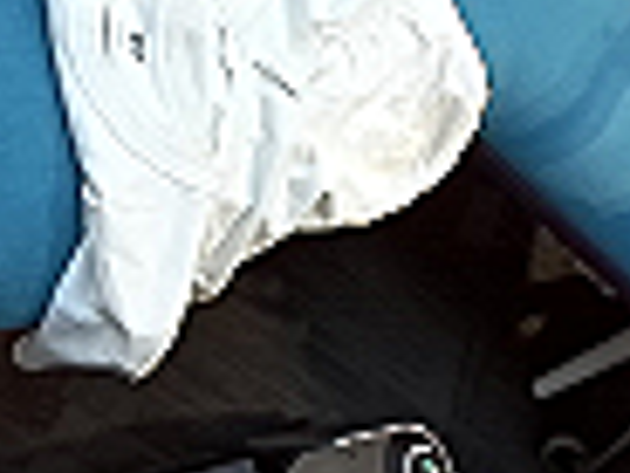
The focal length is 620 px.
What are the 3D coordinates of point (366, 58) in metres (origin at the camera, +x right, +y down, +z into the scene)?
(0.044, -0.154, 0.543)

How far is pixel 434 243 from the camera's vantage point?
1.30 meters

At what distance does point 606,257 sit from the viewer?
2.915 ft

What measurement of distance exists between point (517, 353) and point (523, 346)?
32 mm

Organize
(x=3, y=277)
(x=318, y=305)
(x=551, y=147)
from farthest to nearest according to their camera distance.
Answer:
1. (x=318, y=305)
2. (x=551, y=147)
3. (x=3, y=277)

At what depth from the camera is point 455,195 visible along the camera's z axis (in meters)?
1.40

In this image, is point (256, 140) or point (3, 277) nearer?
point (3, 277)

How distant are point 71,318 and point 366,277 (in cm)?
80.5

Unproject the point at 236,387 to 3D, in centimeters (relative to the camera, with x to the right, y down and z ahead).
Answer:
(-11.8, 22.5, 90.1)

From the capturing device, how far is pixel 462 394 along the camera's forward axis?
3.887 ft

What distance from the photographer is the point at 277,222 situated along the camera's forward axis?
48.1cm

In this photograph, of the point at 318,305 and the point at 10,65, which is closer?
the point at 10,65

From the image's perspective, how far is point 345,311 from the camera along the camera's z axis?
108.4 cm

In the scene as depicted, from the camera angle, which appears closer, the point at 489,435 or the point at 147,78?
the point at 147,78

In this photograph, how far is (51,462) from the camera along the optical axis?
714 mm

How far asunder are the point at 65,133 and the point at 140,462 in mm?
544

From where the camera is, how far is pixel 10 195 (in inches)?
14.04

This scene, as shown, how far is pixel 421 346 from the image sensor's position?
45.92 inches

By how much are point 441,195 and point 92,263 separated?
1.09 m

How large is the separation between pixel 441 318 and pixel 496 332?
0.546ft

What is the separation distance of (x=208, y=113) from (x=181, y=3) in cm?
8.0

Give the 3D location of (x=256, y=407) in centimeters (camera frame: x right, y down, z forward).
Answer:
(-8.8, 25.8, 91.0)

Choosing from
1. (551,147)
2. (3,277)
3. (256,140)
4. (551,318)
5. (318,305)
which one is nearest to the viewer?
(3,277)
